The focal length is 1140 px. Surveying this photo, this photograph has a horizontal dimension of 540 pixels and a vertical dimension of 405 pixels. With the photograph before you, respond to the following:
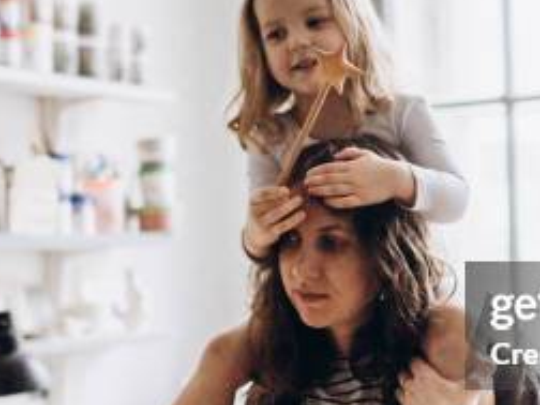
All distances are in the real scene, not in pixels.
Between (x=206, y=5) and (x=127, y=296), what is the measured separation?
0.92m

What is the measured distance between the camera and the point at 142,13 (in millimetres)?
3134

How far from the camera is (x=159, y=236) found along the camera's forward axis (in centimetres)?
287

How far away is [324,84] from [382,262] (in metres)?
0.25

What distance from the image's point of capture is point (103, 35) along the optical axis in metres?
2.80

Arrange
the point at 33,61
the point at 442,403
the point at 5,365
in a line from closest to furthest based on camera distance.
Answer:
the point at 442,403 → the point at 5,365 → the point at 33,61

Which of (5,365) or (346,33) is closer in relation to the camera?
(346,33)

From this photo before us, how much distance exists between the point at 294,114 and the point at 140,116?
154cm

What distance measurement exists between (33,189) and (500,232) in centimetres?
117

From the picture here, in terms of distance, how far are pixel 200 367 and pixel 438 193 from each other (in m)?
0.35

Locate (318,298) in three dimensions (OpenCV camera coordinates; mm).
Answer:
(52, 103, 1228)

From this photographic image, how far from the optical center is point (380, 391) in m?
1.27

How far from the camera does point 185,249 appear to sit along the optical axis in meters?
3.23

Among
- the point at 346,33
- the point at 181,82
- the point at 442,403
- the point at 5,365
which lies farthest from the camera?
the point at 181,82

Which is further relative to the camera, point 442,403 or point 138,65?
point 138,65

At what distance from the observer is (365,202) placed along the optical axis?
121 centimetres

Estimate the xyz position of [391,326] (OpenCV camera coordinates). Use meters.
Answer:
(0.13, 0.14, 1.25)

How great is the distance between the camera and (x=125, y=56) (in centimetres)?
283

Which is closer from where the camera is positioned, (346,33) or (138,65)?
(346,33)

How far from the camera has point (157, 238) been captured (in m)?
2.87

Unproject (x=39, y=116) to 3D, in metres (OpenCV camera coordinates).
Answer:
(-0.56, -0.21, 2.81)

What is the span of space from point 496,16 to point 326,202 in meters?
1.88

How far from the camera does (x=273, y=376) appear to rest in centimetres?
130
